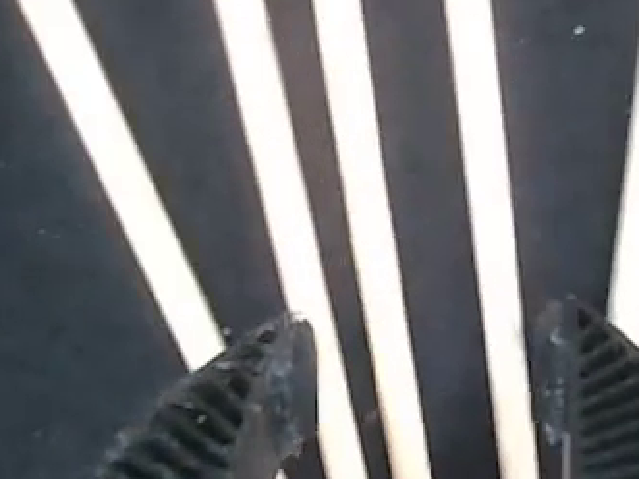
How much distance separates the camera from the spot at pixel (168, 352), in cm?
13
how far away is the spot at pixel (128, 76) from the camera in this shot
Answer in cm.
11
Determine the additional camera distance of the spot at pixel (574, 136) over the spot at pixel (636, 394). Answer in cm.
2
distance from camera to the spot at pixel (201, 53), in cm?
11
